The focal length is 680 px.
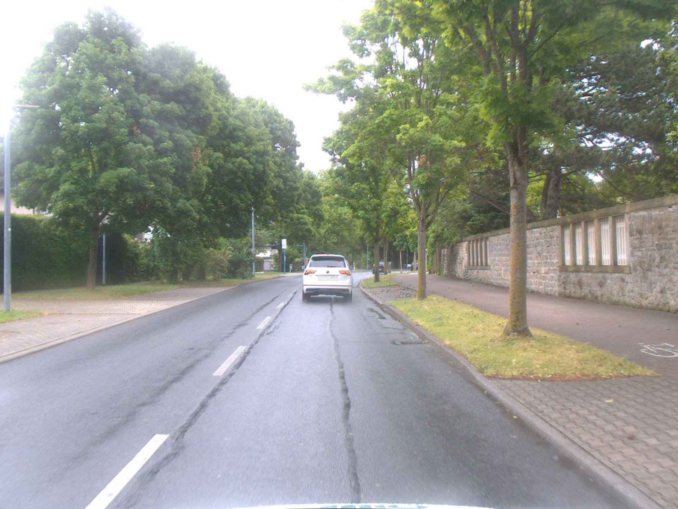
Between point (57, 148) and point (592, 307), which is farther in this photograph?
point (57, 148)

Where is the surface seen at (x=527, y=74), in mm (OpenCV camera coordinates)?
(2838, -2576, 10294)

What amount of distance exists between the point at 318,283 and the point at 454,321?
914cm

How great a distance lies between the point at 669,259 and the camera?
1488cm

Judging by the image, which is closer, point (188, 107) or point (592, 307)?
point (592, 307)

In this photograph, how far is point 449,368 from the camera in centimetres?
984

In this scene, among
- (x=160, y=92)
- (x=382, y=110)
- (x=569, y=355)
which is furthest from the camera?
(x=160, y=92)

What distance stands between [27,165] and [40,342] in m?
13.6

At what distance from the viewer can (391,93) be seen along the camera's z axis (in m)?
19.0

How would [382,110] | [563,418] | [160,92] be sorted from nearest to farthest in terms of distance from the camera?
1. [563,418]
2. [382,110]
3. [160,92]

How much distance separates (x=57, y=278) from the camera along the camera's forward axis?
30.9 meters

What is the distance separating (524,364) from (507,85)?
4.52m

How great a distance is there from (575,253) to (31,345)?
1529cm

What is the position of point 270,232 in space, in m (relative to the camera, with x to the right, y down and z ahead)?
(-6.90, -2.12, 69.17)

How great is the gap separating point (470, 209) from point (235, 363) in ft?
102

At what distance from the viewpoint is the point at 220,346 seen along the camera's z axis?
12.1 meters

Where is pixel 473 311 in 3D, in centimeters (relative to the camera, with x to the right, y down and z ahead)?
(332, 134, 1688)

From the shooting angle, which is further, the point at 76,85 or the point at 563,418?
the point at 76,85

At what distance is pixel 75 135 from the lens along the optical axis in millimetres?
22598

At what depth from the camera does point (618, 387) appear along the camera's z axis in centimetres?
771

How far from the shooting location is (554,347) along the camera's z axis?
998 centimetres

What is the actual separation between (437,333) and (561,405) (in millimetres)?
6275

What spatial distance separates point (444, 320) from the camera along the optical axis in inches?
606
